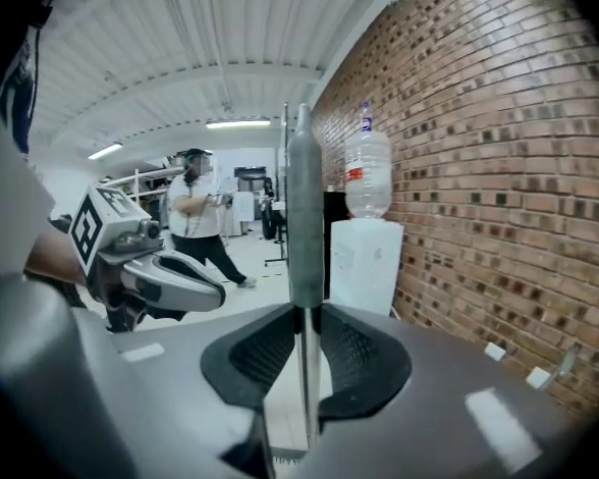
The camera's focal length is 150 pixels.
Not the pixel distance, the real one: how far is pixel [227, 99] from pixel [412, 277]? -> Just about 352.4 cm.
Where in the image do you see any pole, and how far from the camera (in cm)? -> [304, 217], 9.5 cm
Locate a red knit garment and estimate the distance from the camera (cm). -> I'd need a view that shows the red knit garment, and this one doesn't.
